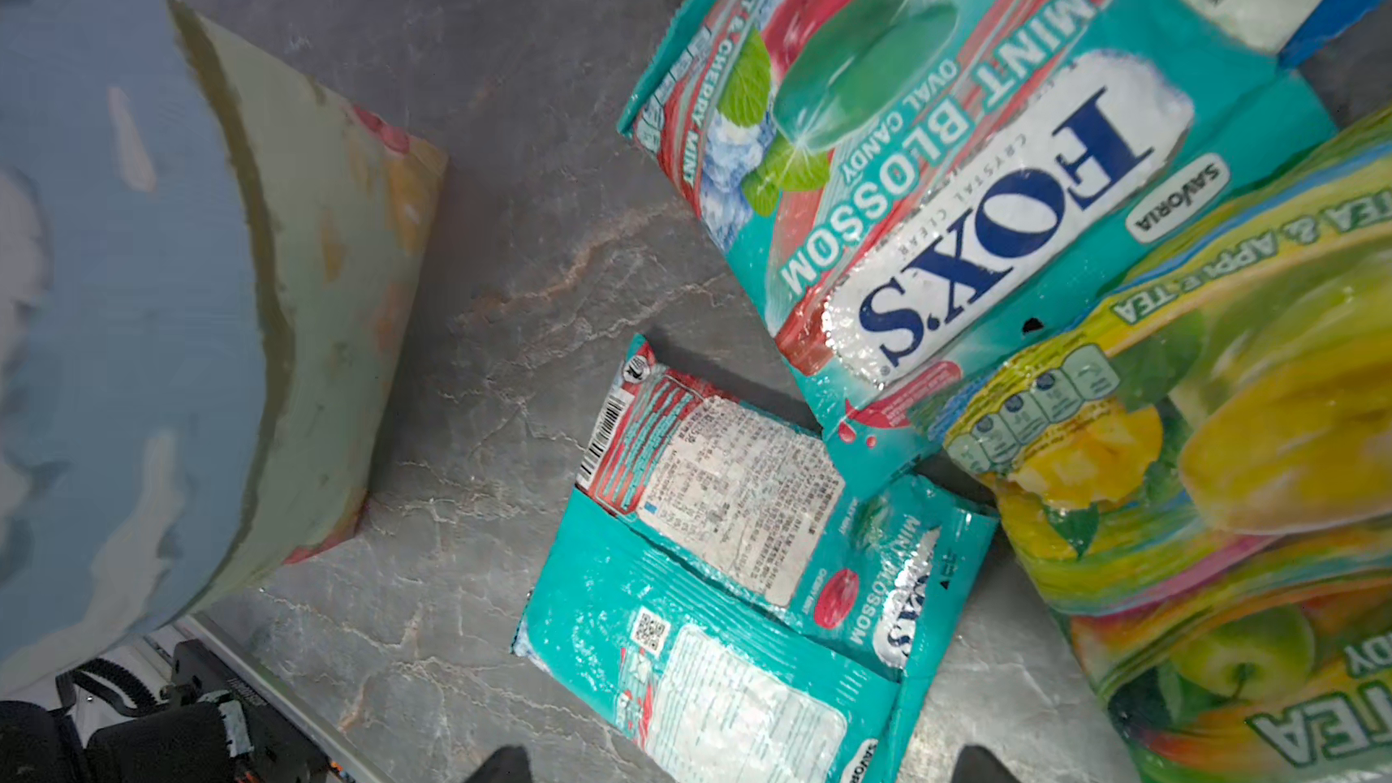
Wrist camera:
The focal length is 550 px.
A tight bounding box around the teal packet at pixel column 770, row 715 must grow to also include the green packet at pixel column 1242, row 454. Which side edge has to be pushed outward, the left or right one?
right
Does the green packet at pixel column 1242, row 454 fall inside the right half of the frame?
yes
